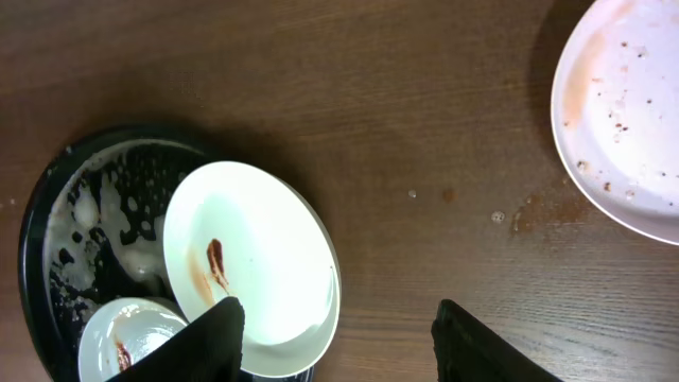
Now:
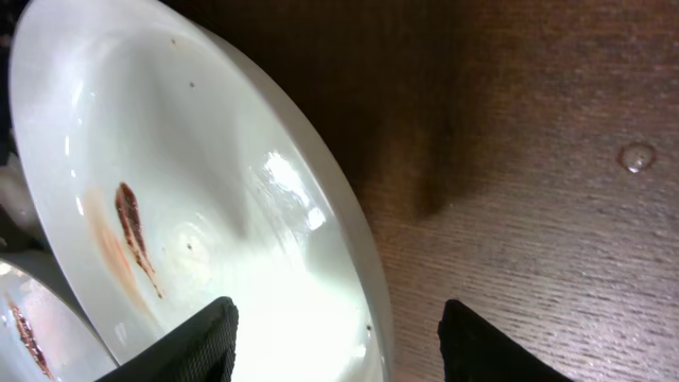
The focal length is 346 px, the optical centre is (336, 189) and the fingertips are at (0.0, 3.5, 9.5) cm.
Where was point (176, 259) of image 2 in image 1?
[242, 271]
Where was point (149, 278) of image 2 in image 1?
[223, 289]
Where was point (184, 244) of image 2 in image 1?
[247, 261]
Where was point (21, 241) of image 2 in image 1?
[137, 292]
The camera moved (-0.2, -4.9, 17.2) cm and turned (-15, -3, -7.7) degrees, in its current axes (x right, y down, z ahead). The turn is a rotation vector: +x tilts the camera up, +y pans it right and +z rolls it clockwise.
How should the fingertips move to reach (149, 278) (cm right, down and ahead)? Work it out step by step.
Same point in image 1: (223, 289)
Lens distortion: small
With the camera's turn undone = (223, 289) rotated by (15, 3, 7.7) degrees = (240, 181)
Parallax in y = 181 - 278 = -97 px
Pixels from centre = 181 - 189 = -8 px
Depth = (focal length * move down - pixels from centre * move ahead) / parallax = (346 * (-4.9) - (-8) * 17.2) / (-97) = (-1695.4 - (-137.6)) / (-97) = -1557.8 / (-97) = 16.1 cm
Right of the camera = (x - centre x) * depth / focal length = (149 - 336) * 16.1 / 346 = -8.7 cm
Down from the camera = (y - centre y) * depth / focal length = (278 - 189) * 16.1 / 346 = 4.1 cm
From the fingertips = (right, down, depth) - fingertips = (-8.7, 4.1, 16.1) - (0.0, 3.5, 9.5) = (-8.7, 0.6, 6.6) cm
Is that point where the fingertips would close? no
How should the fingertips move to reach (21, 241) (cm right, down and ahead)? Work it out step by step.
Same point in image 1: (137, 292)
Lens distortion: small
With the camera's turn undone = (137, 292) rotated by (15, 3, 7.7) degrees = (161, 173)
Parallax in x = 161 - 21 = 140 px
Pixels from centre = 161 - 336 = -175 px
Depth = (focal length * move right - pixels from centre * move ahead) / parallax = (346 * (-0.2) - (-175) * 17.2) / 140 = (-69.2 - (-3010)) / 140 = 2940.8 / 140 = 21.0 cm
Right of the camera: about -19.4 cm
Down from the camera: about 3.2 cm
From the fingertips = (right, down, depth) - fingertips = (-19.4, 3.2, 21.0) - (0.0, 3.5, 9.5) = (-19.4, -0.3, 11.5) cm
Is that point where the fingertips would close? no
